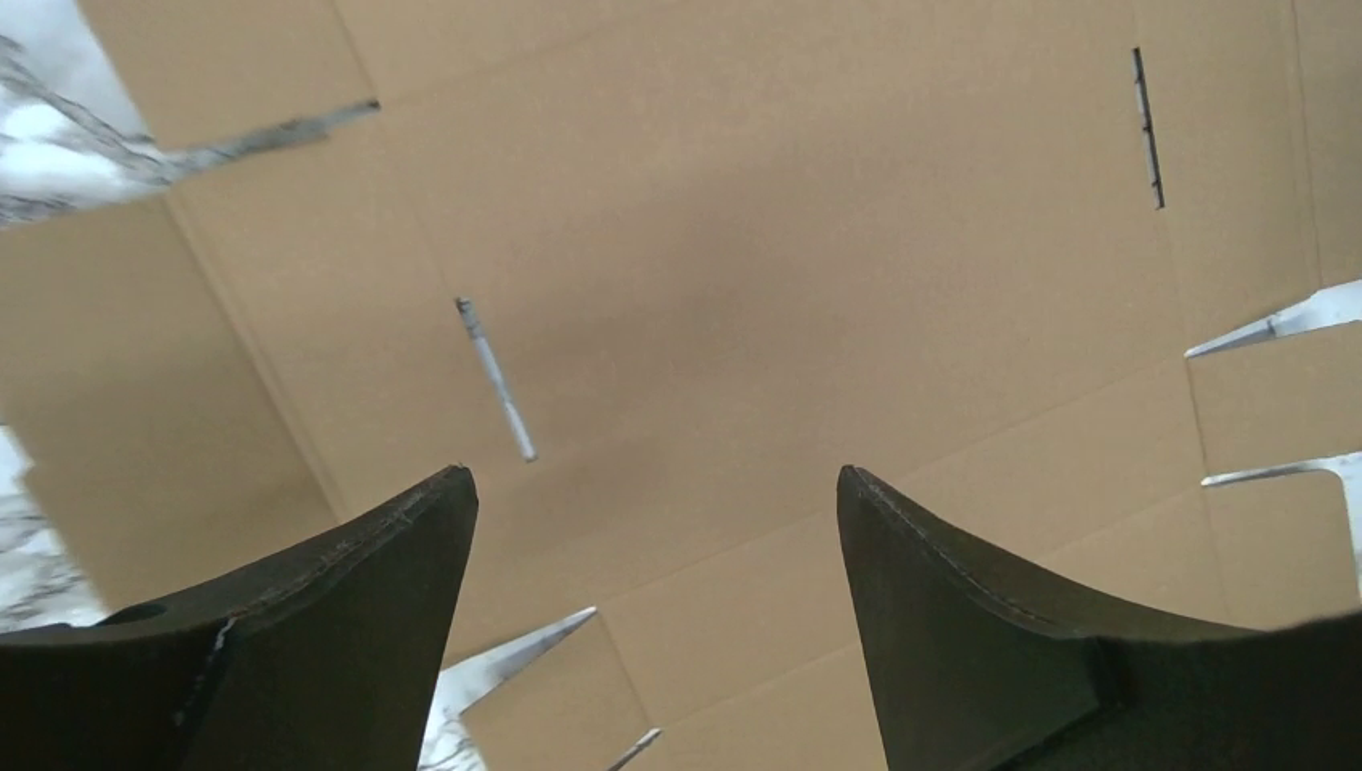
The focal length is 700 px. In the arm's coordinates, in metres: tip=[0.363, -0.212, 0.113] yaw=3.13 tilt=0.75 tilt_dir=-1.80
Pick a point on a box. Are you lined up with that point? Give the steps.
Box: pixel (792, 220)
Spot straight below the gripper: (609, 409)
Error right in the picture ≈ 0.064 m
Error up in the picture ≈ 0.065 m
Picture right, in the arm's axes = (cos(yaw), sin(yaw)) = (cos(3.13), sin(3.13)) = (-1.000, 0.012)
Picture up, in the arm's axes = (-sin(yaw), cos(yaw)) = (-0.012, -1.000)
Move = error right × picture right + error up × picture up = 0.064 × (-1.000, 0.012) + 0.065 × (-0.012, -1.000) = (-0.065, -0.064) m
Goal = tip + move = (0.363, -0.212) + (-0.065, -0.064) = (0.298, -0.276) m
Distance to move = √((-0.065)² + (-0.064)²) = 0.091 m
Lined up (within 0.02 m)? 0.091 ≥ 0.02, so no
